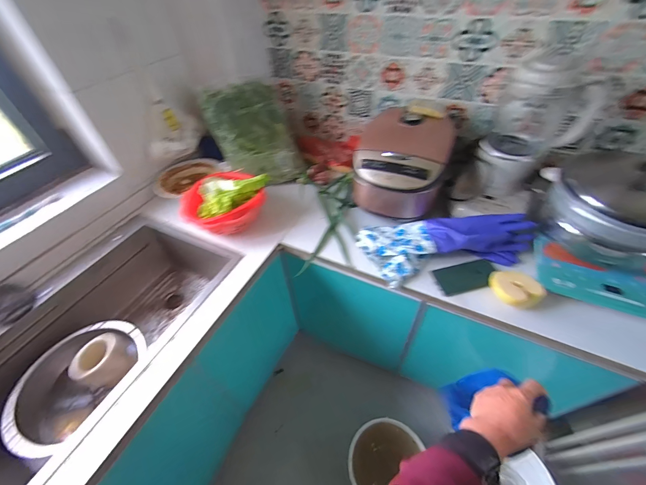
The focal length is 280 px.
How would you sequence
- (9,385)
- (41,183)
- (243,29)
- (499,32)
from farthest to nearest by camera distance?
(243,29) → (41,183) → (499,32) → (9,385)

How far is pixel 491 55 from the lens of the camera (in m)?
0.78

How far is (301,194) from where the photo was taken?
0.94 m

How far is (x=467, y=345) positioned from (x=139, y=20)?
1656 mm

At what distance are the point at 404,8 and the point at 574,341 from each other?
0.99 metres

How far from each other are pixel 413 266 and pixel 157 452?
88.6cm

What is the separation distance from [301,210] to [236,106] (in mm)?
414

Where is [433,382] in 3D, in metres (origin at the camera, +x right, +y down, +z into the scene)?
(0.480, 0.608, 1.220)

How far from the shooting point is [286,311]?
1.18m

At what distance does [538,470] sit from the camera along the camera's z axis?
0.85 metres

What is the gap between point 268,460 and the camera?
1.21 meters

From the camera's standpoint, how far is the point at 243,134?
976mm

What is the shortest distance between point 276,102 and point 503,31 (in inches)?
30.54

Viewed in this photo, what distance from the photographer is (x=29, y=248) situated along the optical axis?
74.4cm

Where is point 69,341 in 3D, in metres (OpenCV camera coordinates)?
(-0.669, 0.261, 0.743)

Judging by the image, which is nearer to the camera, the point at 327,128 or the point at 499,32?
the point at 499,32

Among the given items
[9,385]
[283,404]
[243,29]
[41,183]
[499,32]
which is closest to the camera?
[9,385]

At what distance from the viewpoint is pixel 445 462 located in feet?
1.04

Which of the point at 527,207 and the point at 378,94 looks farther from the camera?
the point at 378,94

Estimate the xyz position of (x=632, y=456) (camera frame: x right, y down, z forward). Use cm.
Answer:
(85.6, 59.2, 77.9)

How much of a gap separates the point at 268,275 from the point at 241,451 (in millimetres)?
802

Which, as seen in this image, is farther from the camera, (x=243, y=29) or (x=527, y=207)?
(x=243, y=29)

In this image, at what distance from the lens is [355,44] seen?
3.043ft
